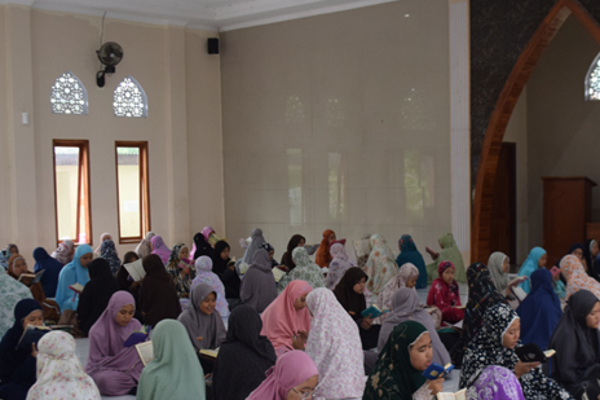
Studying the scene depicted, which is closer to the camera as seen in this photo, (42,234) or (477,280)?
(477,280)

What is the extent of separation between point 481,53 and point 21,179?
252 inches

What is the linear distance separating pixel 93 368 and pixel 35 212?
6768 millimetres

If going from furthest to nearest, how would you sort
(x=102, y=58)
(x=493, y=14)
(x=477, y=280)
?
1. (x=102, y=58)
2. (x=493, y=14)
3. (x=477, y=280)

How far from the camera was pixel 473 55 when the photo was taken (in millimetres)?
10812

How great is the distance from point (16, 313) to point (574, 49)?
9.76 metres

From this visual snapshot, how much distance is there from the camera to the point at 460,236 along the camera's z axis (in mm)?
11010

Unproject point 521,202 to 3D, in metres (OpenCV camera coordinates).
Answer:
(3.50, 0.04, 13.19)

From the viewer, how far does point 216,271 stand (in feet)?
32.2

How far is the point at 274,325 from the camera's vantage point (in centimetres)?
592

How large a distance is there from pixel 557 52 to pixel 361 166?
11.5 ft

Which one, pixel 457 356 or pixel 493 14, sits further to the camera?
pixel 493 14

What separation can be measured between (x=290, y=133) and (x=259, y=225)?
63.7 inches

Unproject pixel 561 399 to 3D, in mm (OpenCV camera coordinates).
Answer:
(1402, 1066, 4405)

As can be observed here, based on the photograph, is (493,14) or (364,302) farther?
(493,14)

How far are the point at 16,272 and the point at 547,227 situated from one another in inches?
302

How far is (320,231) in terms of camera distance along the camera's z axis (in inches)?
507

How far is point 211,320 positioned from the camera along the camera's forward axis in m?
6.12

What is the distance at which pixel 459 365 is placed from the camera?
602 cm

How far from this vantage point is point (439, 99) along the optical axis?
11.2 metres

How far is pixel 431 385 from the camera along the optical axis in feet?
12.3

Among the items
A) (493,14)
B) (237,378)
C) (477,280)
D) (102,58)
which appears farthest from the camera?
(102,58)

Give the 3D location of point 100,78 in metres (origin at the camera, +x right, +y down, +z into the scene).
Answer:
(-2.86, -1.74, 12.74)
